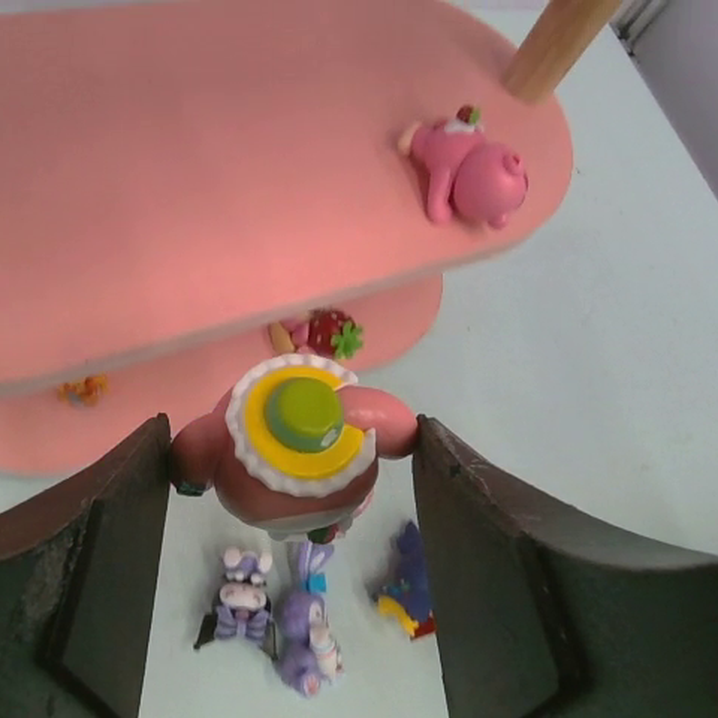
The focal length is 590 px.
Quick check: width of the yellow hat @ (293,442)?
Answer:
2.3 cm, roughly.
How far from the camera would you say the small toy @ (477,175) is?
Answer:
The depth is 26.1 cm.
The yellow hat @ (293,442) — real length?
Answer:
Probably 3.2 cm.
The yellow hat @ (293,442) or the purple rabbit @ (311,661), which one's closer?
Answer:
Going with the yellow hat.
